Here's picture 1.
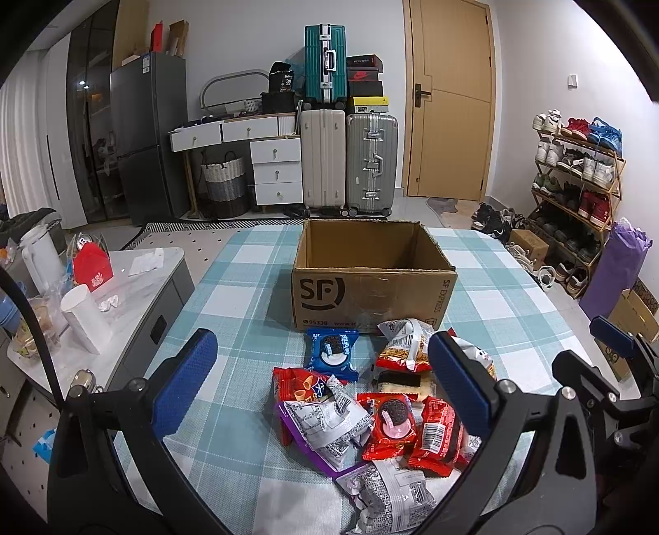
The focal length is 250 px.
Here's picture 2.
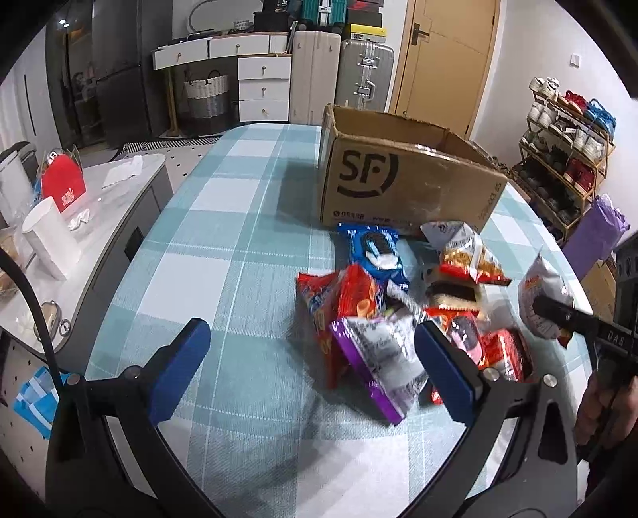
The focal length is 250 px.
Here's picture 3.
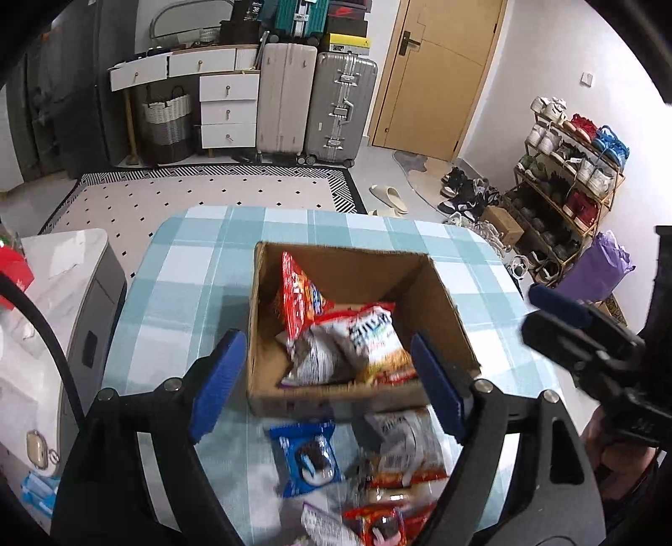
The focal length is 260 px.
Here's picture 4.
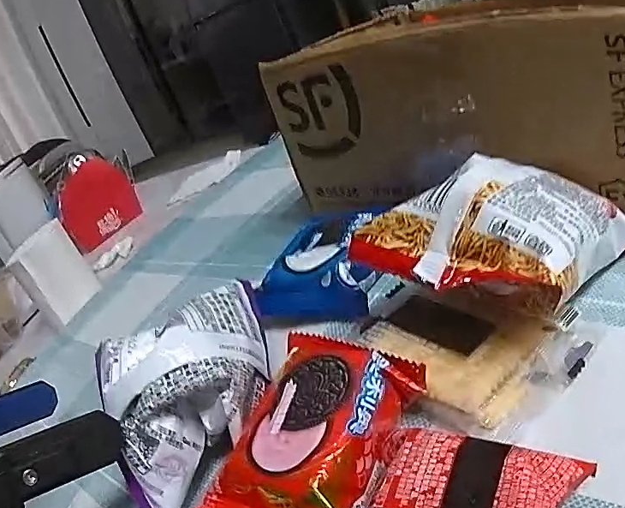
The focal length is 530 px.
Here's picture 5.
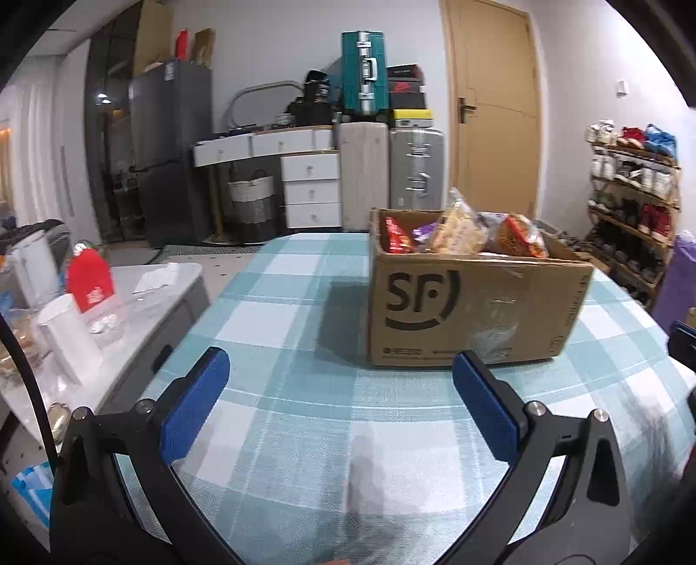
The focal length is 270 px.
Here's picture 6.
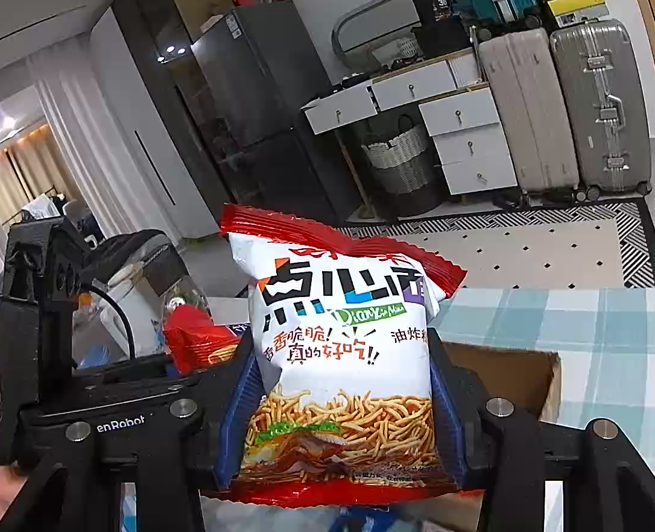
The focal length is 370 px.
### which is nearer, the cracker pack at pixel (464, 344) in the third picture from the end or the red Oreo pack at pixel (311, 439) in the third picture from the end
The red Oreo pack.

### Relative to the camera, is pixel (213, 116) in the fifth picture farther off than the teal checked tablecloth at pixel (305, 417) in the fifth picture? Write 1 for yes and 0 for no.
1

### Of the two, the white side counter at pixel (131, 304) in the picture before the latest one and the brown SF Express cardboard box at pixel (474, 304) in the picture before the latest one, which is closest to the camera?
The brown SF Express cardboard box.

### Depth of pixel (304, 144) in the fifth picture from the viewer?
1.68 meters.

